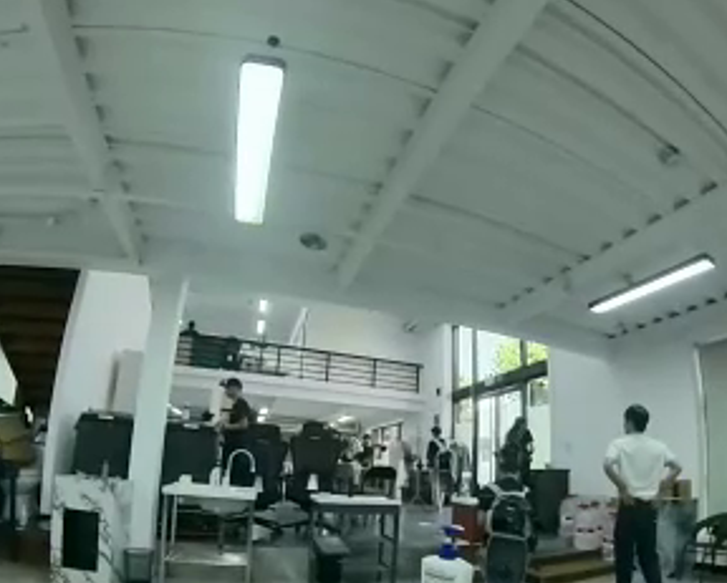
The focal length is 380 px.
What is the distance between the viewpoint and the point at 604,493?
13.770ft

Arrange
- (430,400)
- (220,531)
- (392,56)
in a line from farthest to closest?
(430,400)
(220,531)
(392,56)

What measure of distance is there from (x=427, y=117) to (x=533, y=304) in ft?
8.422

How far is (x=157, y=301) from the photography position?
10.898 feet

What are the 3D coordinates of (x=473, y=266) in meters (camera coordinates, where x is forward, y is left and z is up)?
(3.694, -1.054, 0.266)

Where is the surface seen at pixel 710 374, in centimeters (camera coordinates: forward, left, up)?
(368.7, -427.4, -75.4)

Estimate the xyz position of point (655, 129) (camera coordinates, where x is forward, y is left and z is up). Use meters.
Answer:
(1.976, -1.685, 1.050)

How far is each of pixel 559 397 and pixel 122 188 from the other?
19.585 feet

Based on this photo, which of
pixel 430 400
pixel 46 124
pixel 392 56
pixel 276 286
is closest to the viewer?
pixel 392 56

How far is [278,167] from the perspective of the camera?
2676 mm

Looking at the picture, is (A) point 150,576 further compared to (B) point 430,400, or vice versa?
(B) point 430,400

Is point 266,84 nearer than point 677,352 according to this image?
Yes

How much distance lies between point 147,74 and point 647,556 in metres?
4.832

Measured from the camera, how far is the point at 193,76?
1.991m

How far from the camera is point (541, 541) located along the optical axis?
3522 mm

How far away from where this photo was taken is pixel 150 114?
220.9cm

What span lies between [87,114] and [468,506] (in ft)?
14.610

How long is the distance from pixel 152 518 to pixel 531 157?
12.887 feet

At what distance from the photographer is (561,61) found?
176.6 cm

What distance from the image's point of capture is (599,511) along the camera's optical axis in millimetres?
3525

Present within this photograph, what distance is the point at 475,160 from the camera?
97.71 inches

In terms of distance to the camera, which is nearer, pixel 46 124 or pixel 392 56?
pixel 392 56

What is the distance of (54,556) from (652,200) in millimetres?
5057
